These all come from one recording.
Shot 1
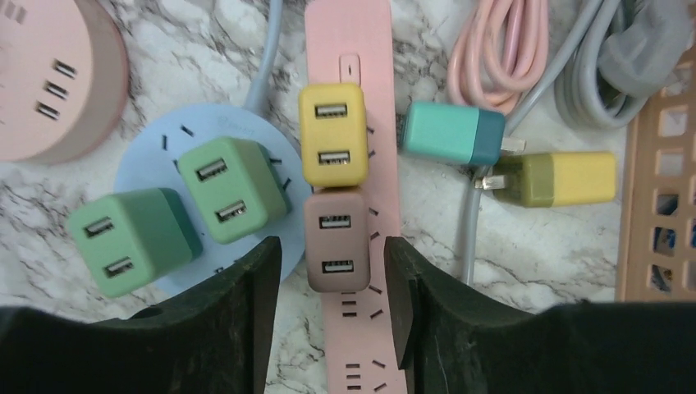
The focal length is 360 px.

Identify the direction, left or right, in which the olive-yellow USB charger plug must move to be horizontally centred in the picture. left
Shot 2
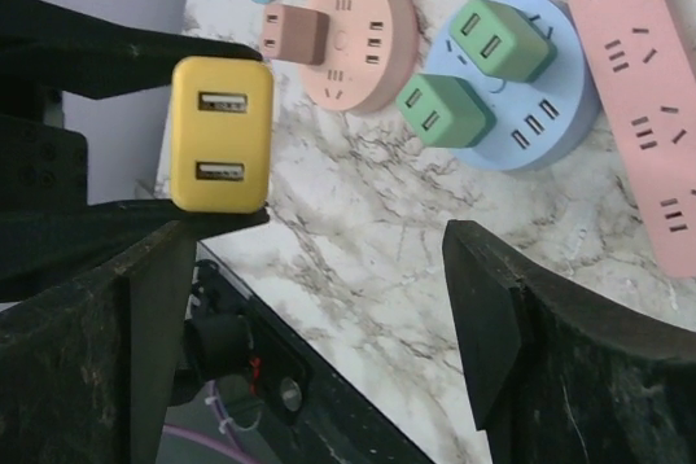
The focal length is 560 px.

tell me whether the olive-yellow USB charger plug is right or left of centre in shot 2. left
